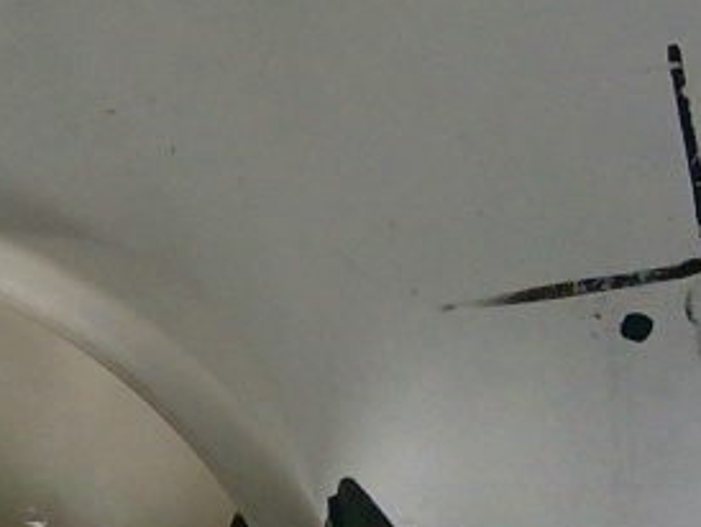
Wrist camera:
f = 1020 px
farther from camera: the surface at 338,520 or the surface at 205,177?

The surface at 205,177 lies farther out.

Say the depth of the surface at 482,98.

Roughly 6.9 inches.

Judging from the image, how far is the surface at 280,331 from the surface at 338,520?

I'd say 3.4 inches.

